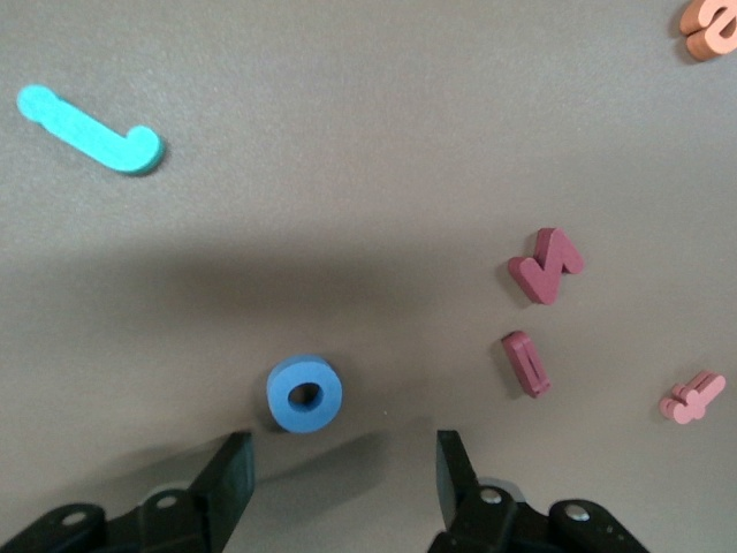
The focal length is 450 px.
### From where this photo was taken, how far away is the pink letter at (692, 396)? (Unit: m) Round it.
0.21 m.

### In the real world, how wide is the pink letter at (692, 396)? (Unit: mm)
17 mm.

